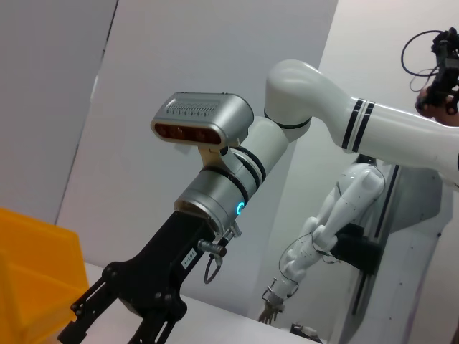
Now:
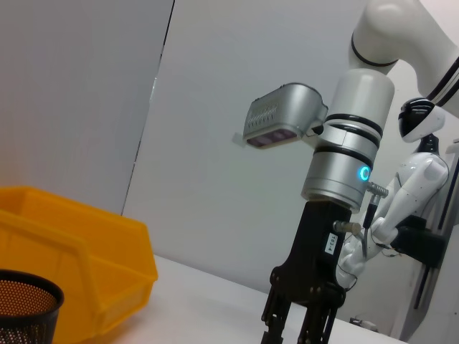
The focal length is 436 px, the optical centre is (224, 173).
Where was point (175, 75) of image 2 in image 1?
[117, 77]
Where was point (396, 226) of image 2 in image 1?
[335, 234]
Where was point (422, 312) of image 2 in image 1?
[359, 318]
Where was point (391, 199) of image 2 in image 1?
[332, 207]
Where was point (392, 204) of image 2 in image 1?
[332, 212]
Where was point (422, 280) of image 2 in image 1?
[359, 286]
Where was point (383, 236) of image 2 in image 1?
[323, 243]
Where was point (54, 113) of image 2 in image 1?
out of view
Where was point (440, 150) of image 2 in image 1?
[377, 161]
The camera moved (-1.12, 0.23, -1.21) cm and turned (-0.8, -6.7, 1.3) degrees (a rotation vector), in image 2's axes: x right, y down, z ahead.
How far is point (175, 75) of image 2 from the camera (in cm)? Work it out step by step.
Same point in image 1: (117, 77)
Lens distortion: small
Without the rotation = (117, 77) rotated by (0.8, 6.7, -1.3) degrees = (167, 75)
Parallax in x = 167 - 175 = -8 px, too small to triangulate
Estimated depth ≈ 85.0 cm
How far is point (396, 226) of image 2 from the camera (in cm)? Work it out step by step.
Same point in image 1: (335, 234)
Lens distortion: small
Without the rotation = (335, 234) rotated by (0.8, 6.7, -1.3) degrees = (392, 227)
Parallax in x = 392 - 396 = -4 px, too small to triangulate
Estimated depth ≈ 188.2 cm
